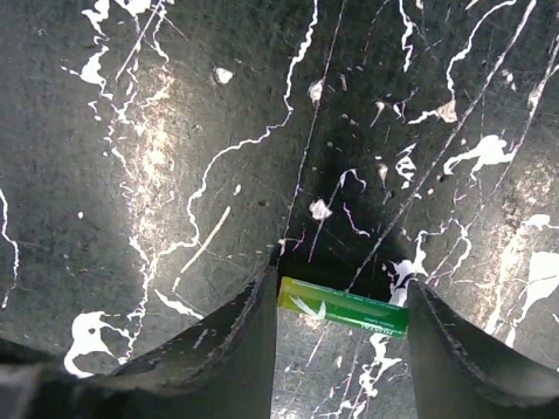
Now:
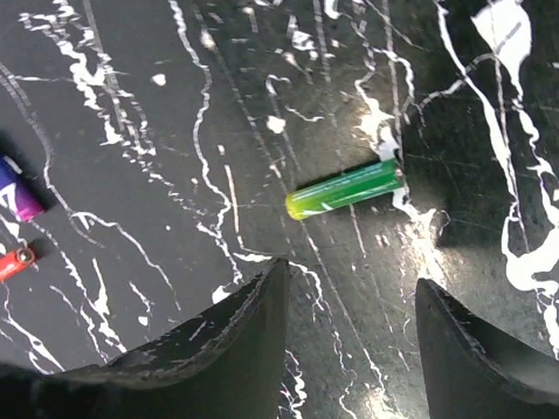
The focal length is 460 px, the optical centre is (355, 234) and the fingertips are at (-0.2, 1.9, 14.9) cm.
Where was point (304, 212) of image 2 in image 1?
[297, 300]
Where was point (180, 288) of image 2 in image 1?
[31, 285]
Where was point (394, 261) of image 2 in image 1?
[330, 381]
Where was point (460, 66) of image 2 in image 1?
[501, 275]
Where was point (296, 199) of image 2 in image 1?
[297, 283]
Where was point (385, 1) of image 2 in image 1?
[490, 194]
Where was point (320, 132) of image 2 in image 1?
[356, 245]
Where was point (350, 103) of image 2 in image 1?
[402, 241]
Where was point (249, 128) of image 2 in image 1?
[289, 194]
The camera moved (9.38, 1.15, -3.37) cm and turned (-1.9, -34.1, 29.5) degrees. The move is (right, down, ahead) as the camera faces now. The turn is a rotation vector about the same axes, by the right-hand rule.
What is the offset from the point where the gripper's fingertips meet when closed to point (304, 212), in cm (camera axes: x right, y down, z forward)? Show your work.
In image 1: (297, 300)
Lens distortion: small
With the camera's turn undone = (297, 300) rotated by (1.9, 34.1, -29.5) degrees = (619, 238)
Shift in x = 619 − 304 = 315 px
Pixels from centre = 619 − 355 = 264 px
Depth = (focal length × move right − pixels from centre × move ahead) ÷ shift = (460 × 9.38 − 264 × (-3.37)) ÷ 315 = (4314.8 − (-889.68)) ÷ 315 = 5204.48 ÷ 315 = 16.5 cm
Right of the camera = (x − centre x) × depth ÷ focal length = (304 − 355) × 16.5 ÷ 460 = -1.8 cm
Down from the camera = (y − centre y) × depth ÷ focal length = (212 − 234) × 16.5 ÷ 460 = -0.8 cm
From the fingertips = (right, down, depth) − fingertips = (-1.8, -0.8, 16.5) − (-0.2, 1.9, 14.9) = (-1.6, -2.7, 1.6) cm
Between the fingers? no
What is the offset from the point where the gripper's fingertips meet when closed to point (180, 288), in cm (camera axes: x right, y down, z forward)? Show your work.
In image 1: (31, 285)
Lens distortion: small
With the camera's turn undone = (31, 285) rotated by (1.9, 34.1, -29.5) degrees = (387, 326)
Shift in x = 387 − 180 = 207 px
Pixels from centre = 387 − 355 = 32 px
Depth = (focal length × move right − pixels from centre × move ahead) ÷ shift = (460 × 9.38 − 32 × (-3.37)) ÷ 207 = (4314.8 − (-107.84)) ÷ 207 = 4422.64 ÷ 207 = 21.4 cm
Right of the camera = (x − centre x) × depth ÷ focal length = (180 − 355) × 21.4 ÷ 460 = -8.1 cm
Down from the camera = (y − centre y) × depth ÷ focal length = (288 − 234) × 21.4 ÷ 460 = 2.5 cm
From the fingertips = (right, down, depth) − fingertips = (-8.1, 2.5, 21.4) − (-0.2, 1.9, 14.9) = (-7.9, 0.6, 6.5) cm
Between the fingers? no
